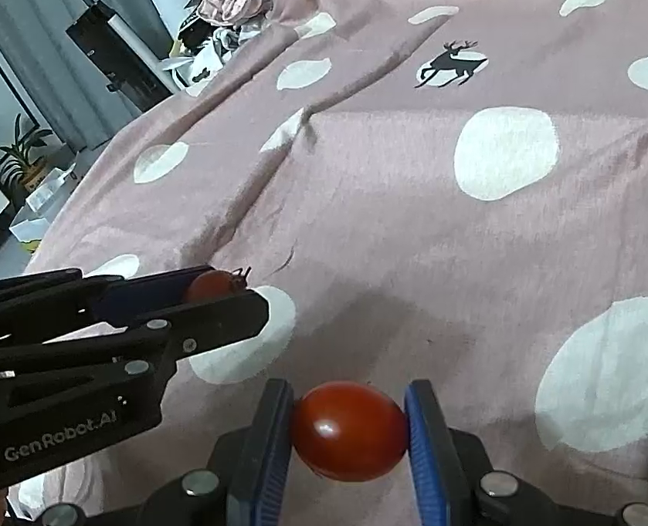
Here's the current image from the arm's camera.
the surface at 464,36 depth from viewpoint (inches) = 17.9
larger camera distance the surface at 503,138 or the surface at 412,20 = surface at 412,20
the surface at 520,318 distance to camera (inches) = 7.9
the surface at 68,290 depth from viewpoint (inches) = 6.7
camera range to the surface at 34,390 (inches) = 4.1
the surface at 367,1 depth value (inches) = 23.8
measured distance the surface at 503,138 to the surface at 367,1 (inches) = 17.6
